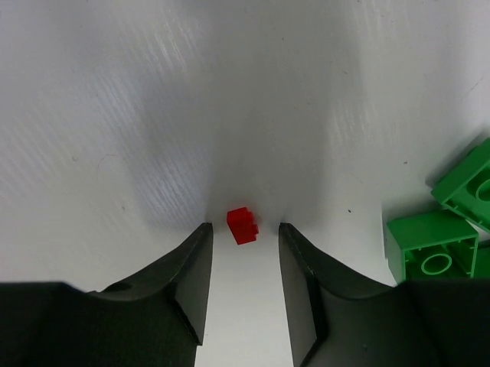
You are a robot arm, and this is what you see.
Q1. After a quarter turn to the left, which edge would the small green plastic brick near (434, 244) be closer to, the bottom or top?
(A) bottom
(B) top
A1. B

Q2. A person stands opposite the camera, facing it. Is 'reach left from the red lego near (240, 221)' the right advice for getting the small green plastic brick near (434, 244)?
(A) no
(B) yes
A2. B

